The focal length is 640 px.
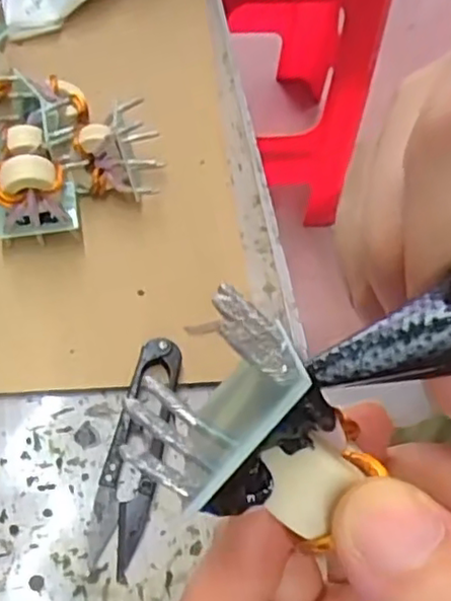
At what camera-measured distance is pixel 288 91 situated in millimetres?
1452

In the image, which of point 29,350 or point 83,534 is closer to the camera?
point 83,534

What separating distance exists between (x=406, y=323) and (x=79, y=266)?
226mm

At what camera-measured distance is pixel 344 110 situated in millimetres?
1101

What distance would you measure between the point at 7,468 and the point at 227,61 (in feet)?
0.885

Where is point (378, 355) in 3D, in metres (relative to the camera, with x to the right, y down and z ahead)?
(0.025, 0.010, 0.110)

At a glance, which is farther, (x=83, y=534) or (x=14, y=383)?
(x=14, y=383)

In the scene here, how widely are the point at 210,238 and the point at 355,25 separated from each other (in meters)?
0.752

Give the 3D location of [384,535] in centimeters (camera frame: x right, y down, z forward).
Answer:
(2.2, 3.3, 8.8)

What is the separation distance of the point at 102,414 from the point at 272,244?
0.413ft

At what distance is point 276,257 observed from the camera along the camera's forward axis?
342 millimetres

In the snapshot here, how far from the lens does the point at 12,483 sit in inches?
10.06

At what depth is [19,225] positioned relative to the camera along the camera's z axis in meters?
0.306

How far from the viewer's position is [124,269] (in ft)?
1.040

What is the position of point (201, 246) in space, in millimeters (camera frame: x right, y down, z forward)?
(-14, -23, 334)

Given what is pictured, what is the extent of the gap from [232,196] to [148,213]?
4.7 centimetres

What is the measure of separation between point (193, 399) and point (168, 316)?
0.137ft

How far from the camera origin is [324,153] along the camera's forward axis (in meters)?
1.145

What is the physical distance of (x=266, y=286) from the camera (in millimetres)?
328

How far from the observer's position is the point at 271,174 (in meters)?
1.188
